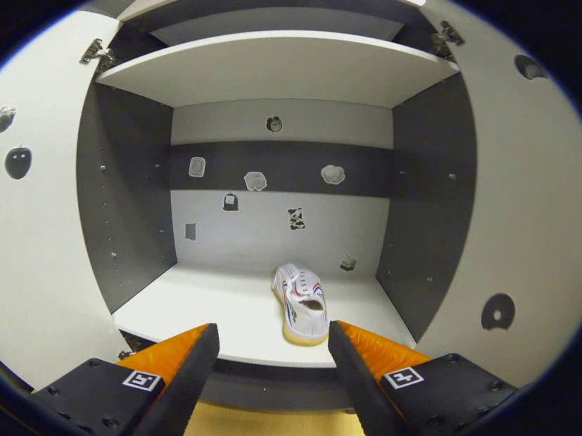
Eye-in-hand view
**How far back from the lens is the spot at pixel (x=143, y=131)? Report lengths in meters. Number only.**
0.332

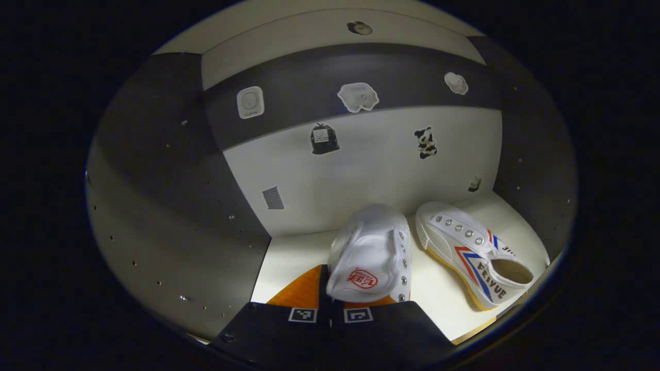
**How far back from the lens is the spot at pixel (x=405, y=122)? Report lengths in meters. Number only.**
0.180

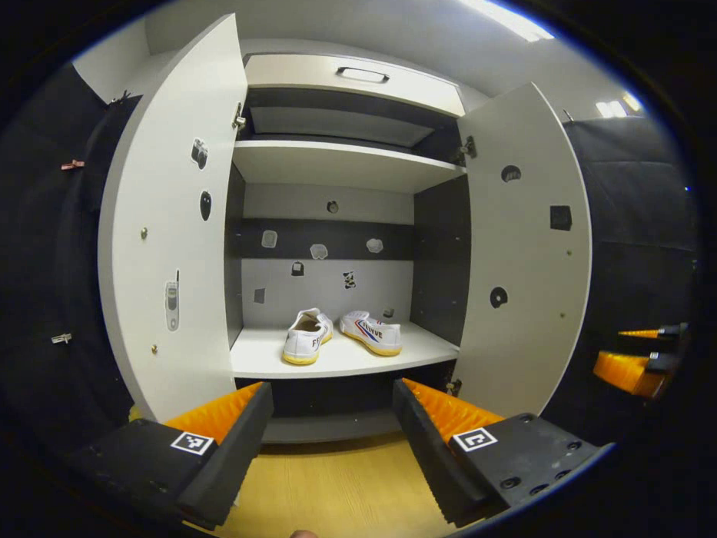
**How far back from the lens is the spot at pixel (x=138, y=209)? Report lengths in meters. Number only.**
0.112

